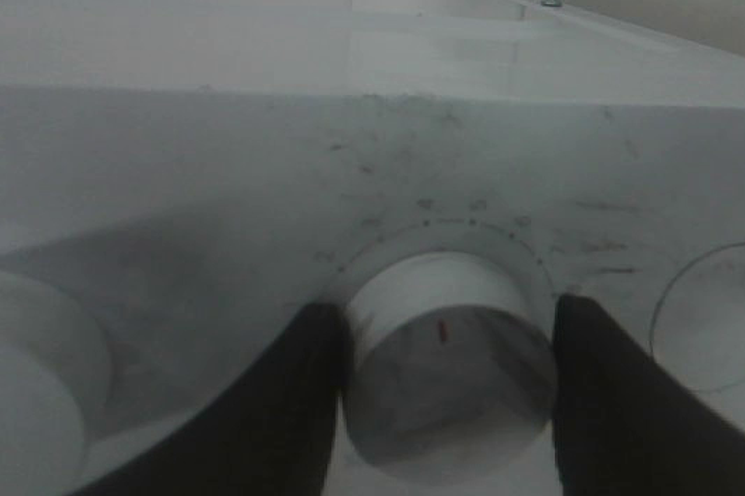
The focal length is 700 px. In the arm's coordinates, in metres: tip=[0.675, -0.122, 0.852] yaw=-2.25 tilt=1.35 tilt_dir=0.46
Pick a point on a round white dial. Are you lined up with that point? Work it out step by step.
Round white dial: at (447, 369)
Spot straight below the gripper: (442, 349)
Error right in the image ≈ 0.008 m
Error up in the image ≈ -0.002 m
Image right, in the arm's axes = (cos(yaw), sin(yaw)) = (cos(-2.25), sin(-2.25)) = (-0.628, -0.778)
Image up, in the arm's axes = (-sin(yaw), cos(yaw)) = (0.778, -0.628)
Move = error right × image right + error up × image up = 0.008 × (-0.628, -0.778) + (-0.002) × (0.778, -0.628) = (-0.007, -0.005) m
Target = tip + move = (0.675, -0.122) + (-0.007, -0.005) = (0.668, -0.127) m
Length of the move = √((-0.007)² + (-0.005)²) = 0.009 m
Lined up (within 0.02 m)? 0.009 < 0.02, so yes
